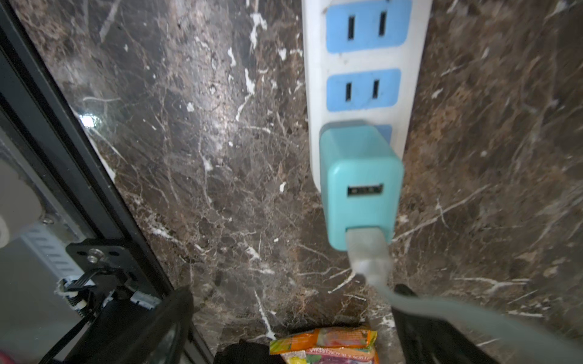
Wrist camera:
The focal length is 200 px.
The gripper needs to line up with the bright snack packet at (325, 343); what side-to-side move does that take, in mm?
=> right 42 mm
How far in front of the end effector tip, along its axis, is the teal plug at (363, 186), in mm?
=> 13 mm
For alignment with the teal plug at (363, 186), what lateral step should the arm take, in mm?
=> right 31 mm
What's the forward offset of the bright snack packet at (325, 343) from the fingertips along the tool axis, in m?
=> 0.071 m
